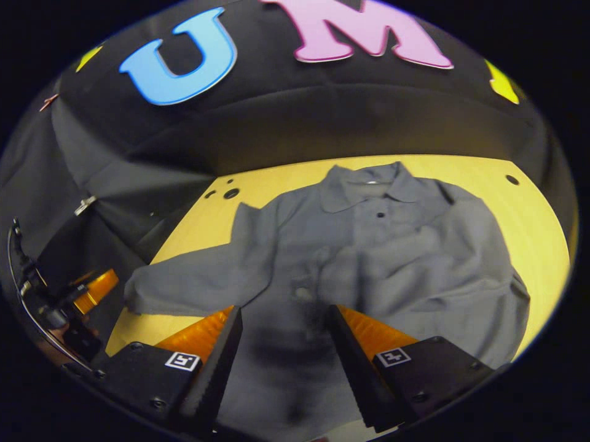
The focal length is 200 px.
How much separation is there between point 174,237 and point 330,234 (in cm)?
39.4

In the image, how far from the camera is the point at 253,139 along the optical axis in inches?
18.78

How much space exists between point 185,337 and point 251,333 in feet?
0.530

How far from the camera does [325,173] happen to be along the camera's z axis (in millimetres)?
494

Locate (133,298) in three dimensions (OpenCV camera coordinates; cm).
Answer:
(-32.6, 17.9, 27.0)

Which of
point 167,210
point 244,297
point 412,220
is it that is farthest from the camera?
point 167,210

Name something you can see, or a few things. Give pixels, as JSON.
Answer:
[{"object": "yellow wooden table", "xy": [535, 209]}]

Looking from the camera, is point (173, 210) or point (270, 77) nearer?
point (270, 77)

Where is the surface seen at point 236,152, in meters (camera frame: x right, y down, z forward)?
(-0.166, -0.229, 0.527)

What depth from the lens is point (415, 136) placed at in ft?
1.319

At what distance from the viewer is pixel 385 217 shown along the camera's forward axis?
32.8cm

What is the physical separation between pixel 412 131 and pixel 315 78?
0.277 m

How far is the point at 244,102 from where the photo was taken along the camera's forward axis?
366 mm

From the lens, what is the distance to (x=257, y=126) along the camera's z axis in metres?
0.434

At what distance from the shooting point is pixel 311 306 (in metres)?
0.224

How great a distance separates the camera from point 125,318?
0.249 meters

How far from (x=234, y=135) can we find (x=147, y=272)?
44.4cm

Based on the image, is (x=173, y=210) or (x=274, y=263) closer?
(x=274, y=263)
